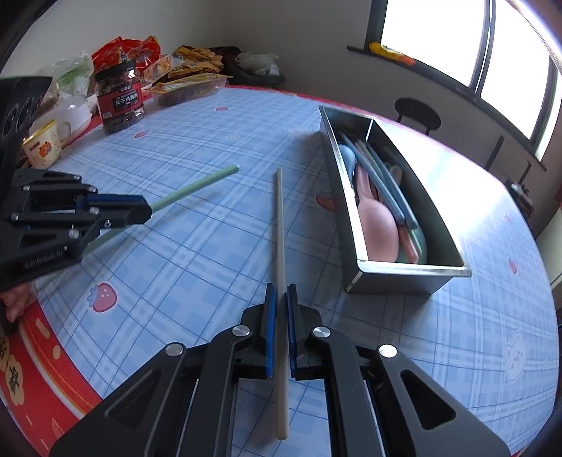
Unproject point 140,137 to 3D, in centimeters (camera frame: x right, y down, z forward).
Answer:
(-23.0, -15.9, 27.6)

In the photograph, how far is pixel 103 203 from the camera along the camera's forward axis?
11.1 cm

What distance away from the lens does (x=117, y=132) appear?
0.298m

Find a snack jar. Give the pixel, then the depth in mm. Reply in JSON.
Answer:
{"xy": [121, 102], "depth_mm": 266}

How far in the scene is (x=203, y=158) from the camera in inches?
9.18

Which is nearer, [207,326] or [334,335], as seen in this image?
[334,335]

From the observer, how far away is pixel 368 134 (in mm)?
307

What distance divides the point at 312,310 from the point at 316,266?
57 millimetres

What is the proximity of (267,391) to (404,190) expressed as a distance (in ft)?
0.720

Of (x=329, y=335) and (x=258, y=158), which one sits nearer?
(x=329, y=335)

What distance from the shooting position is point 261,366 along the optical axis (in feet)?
0.212

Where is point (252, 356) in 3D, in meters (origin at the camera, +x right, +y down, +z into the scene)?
(-0.010, 0.044, 0.069)

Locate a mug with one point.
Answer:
[44,148]

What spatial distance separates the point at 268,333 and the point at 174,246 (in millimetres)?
109

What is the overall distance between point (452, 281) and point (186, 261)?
22.7 centimetres

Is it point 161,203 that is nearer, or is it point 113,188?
point 161,203

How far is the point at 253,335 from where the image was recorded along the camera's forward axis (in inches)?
3.07

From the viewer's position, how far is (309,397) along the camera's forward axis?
94 millimetres

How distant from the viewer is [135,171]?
0.212 meters
